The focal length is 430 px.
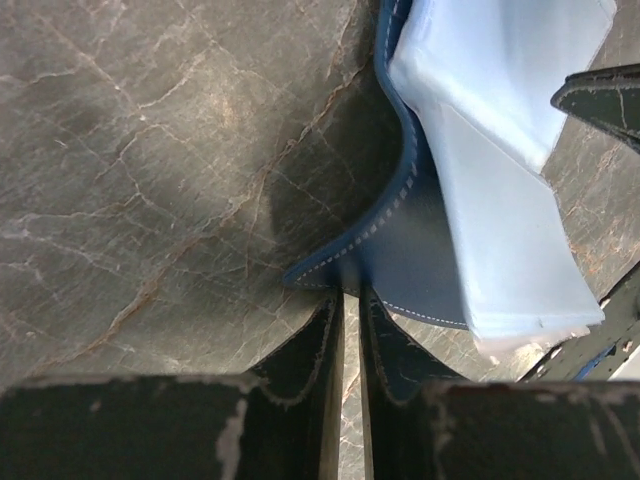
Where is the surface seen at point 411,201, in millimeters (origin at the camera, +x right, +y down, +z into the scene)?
(27, -11, 126)

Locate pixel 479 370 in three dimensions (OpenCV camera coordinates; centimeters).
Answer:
(8.8, 7.2, 23.1)

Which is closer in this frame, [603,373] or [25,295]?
[25,295]

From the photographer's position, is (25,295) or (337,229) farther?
(337,229)

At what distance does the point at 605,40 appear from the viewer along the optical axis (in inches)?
6.82

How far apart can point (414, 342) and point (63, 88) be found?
8.9 cm

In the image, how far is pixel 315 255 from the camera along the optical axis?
13.6 centimetres

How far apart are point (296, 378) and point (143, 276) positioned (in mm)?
58

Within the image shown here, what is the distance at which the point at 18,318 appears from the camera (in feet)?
0.34

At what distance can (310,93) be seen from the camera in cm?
11.7

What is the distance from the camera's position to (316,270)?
0.443 ft

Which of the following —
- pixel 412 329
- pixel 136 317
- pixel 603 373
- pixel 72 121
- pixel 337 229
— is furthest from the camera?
pixel 603 373

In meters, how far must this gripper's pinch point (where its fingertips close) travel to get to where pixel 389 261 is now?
0.02

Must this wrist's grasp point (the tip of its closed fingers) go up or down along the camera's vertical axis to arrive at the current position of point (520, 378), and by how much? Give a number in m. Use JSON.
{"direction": "down", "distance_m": 0.069}

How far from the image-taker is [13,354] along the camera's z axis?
10.6 centimetres

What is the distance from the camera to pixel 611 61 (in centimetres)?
18.1

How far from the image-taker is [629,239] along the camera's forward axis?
10.64 inches

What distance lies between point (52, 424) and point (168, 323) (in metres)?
0.09

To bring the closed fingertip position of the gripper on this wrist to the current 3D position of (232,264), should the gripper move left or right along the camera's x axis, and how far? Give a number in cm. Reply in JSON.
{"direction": "left", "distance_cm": 3.5}

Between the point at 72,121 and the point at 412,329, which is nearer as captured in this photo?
the point at 72,121

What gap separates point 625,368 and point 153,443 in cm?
46.9

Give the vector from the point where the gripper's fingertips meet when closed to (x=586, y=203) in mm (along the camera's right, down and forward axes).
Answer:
(133, -39, 72)

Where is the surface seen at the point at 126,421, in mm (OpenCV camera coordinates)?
(-15, 14, 35)

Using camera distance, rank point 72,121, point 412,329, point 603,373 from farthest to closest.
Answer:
point 603,373 → point 412,329 → point 72,121

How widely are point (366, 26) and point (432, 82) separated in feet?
0.08

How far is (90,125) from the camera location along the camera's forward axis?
3.75 inches

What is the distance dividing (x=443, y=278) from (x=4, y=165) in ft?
0.39
